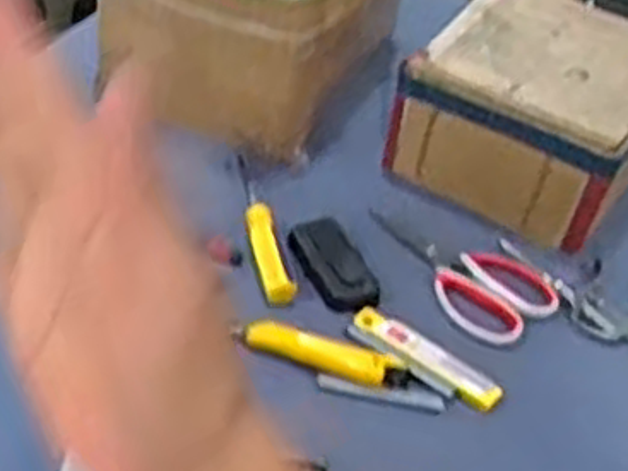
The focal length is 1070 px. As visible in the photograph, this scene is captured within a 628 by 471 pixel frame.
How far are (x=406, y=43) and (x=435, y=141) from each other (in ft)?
1.090

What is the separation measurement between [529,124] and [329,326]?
26.0 centimetres

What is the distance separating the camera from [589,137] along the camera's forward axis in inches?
40.62

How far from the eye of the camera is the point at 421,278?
40.72 inches

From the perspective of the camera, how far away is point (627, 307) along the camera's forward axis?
1035 mm

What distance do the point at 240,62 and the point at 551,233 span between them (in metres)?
0.338

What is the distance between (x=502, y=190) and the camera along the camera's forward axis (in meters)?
1.089

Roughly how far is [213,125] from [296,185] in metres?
0.106

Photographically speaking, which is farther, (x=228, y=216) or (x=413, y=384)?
(x=228, y=216)

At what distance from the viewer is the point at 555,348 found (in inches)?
38.93

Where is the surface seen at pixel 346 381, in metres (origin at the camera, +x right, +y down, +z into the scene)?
(0.024, 0.122, 0.921)

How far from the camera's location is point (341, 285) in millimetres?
1002

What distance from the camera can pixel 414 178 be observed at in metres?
1.136

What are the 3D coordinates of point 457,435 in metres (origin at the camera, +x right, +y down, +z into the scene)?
(0.111, 0.162, 0.907)

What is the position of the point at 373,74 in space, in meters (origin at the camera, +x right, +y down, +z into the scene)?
(0.062, -0.182, 1.254)

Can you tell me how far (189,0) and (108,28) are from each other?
0.111m

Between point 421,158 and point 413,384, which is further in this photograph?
point 421,158

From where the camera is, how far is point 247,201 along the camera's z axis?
3.503ft

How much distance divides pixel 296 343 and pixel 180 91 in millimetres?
310

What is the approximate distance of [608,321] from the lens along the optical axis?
1.014 meters
